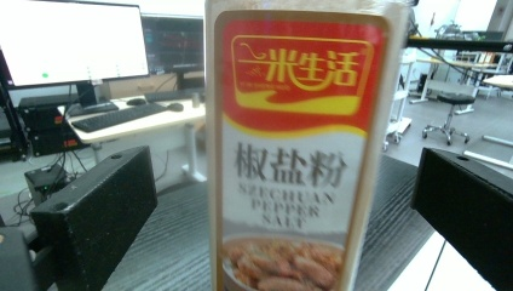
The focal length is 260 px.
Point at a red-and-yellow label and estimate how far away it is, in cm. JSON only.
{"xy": [301, 67], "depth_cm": 8.5}
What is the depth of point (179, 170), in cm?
186.1
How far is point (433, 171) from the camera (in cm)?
8.4
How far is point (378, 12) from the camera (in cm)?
8.0
